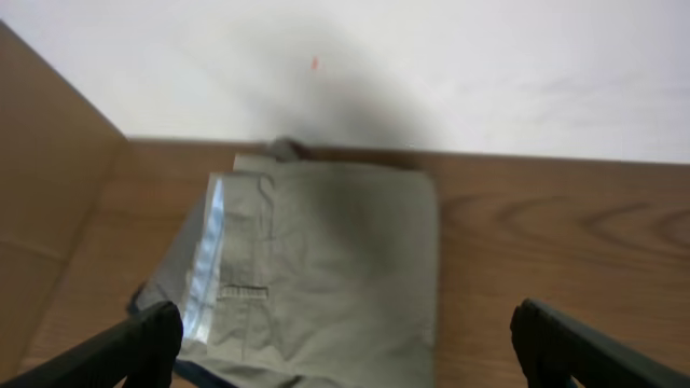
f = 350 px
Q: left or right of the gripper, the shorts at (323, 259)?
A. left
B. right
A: A. left
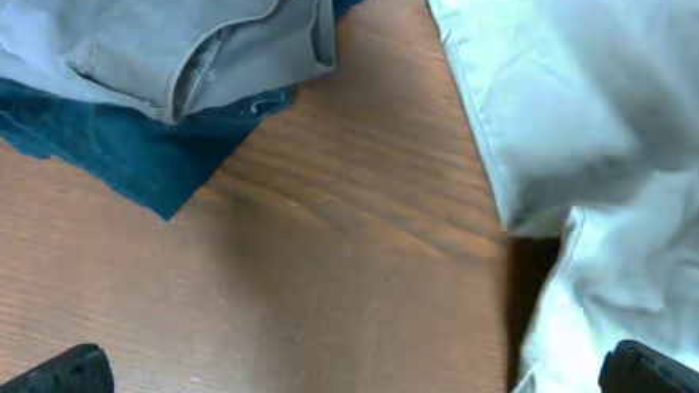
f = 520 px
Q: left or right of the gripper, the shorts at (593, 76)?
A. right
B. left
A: A. right
